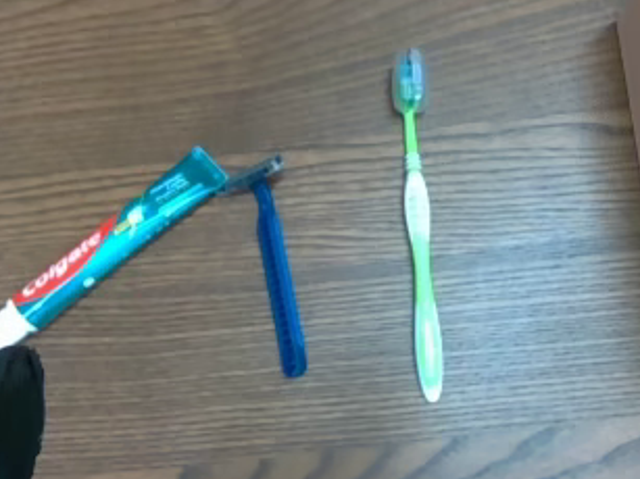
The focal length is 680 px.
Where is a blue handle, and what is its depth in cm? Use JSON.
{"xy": [272, 223], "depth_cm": 36.8}
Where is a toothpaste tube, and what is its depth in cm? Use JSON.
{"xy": [192, 182], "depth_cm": 37.9}
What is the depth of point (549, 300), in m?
0.35
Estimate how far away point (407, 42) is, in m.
0.41
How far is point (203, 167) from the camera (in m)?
0.38
